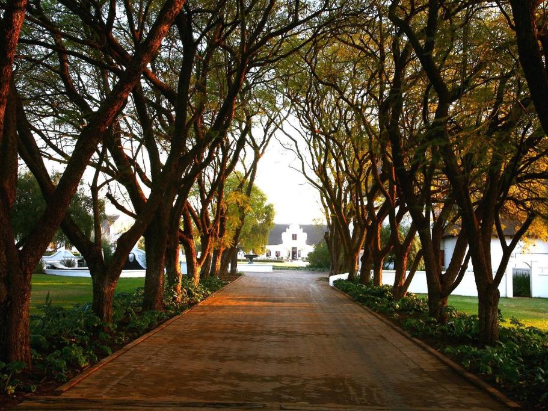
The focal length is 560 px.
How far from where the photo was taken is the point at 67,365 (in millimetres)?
6914

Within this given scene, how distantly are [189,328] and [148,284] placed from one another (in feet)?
6.79

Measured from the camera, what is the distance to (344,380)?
6791mm

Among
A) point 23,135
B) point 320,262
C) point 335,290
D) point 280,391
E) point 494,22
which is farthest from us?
point 320,262

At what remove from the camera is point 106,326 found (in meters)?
9.38

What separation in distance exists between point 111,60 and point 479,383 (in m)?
9.85

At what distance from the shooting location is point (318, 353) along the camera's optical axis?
8.65 metres

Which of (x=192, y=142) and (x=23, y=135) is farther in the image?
(x=192, y=142)

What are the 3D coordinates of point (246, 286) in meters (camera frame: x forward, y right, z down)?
(25.88, -1.27, 3.70)

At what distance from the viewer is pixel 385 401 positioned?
5825mm

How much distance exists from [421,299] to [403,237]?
20.4 meters

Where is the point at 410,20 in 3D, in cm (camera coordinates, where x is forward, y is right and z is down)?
(1042, 254, -344)

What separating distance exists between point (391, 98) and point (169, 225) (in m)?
6.41

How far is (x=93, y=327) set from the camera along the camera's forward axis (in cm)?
939

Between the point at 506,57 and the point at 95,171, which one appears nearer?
the point at 506,57

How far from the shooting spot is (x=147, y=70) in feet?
36.9

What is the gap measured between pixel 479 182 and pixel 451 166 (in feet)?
10.3

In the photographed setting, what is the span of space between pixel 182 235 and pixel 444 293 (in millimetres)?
8998

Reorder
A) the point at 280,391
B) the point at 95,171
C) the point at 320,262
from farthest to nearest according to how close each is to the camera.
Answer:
the point at 320,262
the point at 95,171
the point at 280,391

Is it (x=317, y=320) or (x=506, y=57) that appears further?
(x=317, y=320)

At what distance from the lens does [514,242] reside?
8.58 metres

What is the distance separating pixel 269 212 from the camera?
1744 inches

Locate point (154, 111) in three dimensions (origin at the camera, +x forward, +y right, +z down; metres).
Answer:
(14.84, -3.13, -2.48)
